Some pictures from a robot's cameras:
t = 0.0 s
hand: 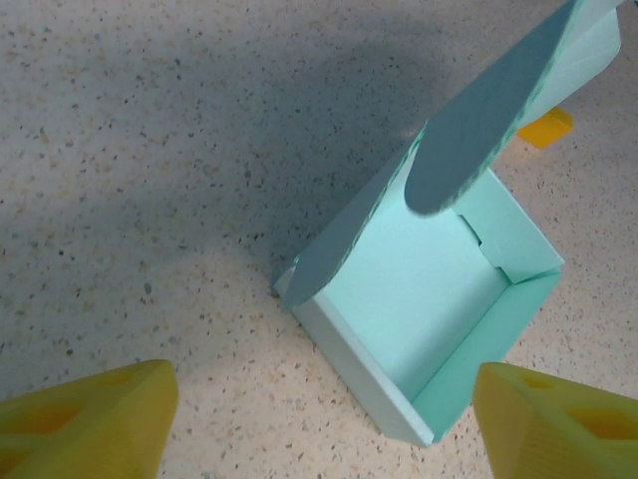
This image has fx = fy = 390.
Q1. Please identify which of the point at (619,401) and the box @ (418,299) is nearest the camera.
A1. The point at (619,401)

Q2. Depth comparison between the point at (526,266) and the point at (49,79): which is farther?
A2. The point at (526,266)

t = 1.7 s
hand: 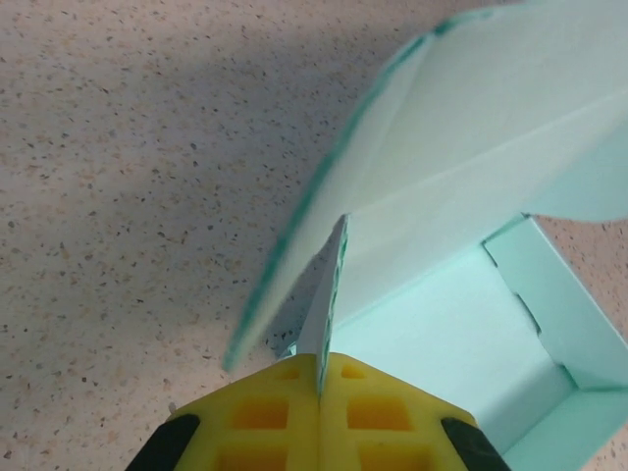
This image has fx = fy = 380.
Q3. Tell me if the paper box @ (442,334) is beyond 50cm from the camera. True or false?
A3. False

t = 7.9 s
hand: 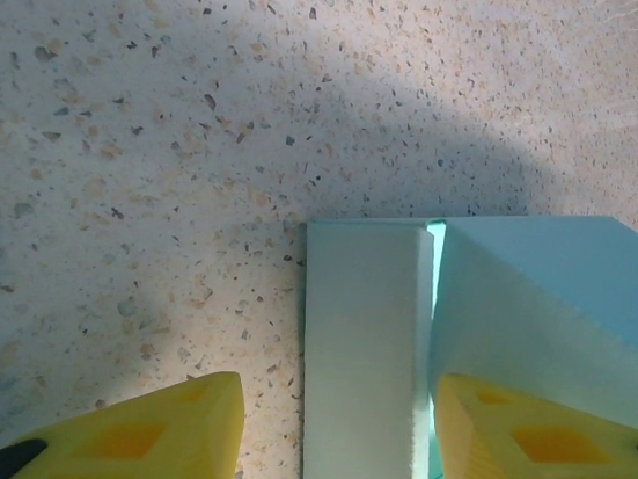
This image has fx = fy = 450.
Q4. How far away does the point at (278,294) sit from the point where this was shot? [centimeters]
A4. 12.7cm

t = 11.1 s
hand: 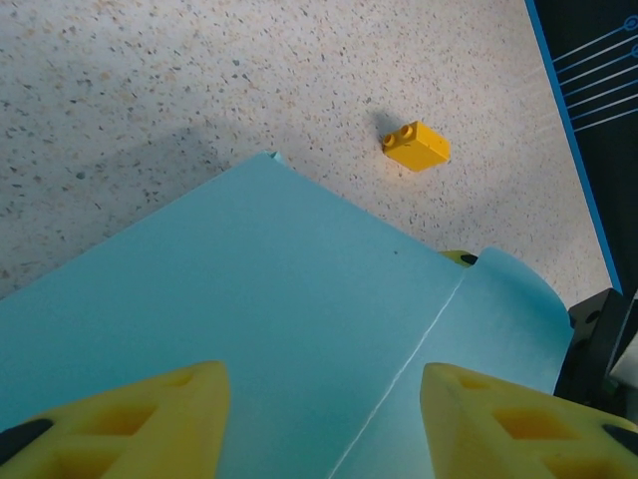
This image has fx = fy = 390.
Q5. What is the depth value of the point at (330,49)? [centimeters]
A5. 27.7cm

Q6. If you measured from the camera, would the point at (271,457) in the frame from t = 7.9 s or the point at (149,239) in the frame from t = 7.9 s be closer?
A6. The point at (149,239) in the frame from t = 7.9 s

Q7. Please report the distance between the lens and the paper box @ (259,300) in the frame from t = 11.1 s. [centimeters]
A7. 12.7cm

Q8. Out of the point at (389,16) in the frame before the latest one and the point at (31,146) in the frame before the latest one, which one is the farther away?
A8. The point at (389,16) in the frame before the latest one

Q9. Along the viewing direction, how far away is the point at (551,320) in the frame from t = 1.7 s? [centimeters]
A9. 21.7cm

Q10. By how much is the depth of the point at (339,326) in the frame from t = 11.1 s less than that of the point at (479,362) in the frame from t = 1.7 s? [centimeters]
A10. 8.9cm

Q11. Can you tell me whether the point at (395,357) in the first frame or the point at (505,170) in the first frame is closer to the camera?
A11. The point at (395,357) in the first frame

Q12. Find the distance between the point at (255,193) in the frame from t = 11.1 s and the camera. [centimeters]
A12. 16.1cm

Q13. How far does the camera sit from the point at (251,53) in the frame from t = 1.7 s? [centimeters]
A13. 26.1cm

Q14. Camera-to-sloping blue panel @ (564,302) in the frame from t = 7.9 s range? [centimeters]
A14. 9.7cm

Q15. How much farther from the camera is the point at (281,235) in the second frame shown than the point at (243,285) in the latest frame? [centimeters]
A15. 8.6cm

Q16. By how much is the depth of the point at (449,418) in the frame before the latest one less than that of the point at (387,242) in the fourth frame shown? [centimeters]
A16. 7.0cm

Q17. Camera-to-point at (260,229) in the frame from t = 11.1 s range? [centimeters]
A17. 14.8cm

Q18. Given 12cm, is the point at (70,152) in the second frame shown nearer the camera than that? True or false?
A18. False

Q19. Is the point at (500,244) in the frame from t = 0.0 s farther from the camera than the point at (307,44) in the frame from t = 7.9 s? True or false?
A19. True

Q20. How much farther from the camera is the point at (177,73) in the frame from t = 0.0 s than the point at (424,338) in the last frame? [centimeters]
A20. 10.2cm

